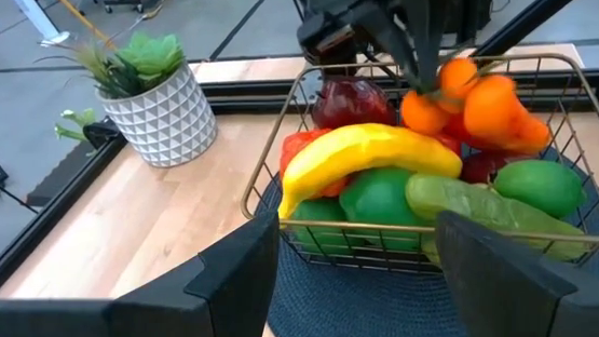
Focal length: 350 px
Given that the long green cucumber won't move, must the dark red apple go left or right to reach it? Right
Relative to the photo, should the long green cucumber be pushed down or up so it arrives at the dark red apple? Up
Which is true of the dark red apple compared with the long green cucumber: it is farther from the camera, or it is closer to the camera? Farther
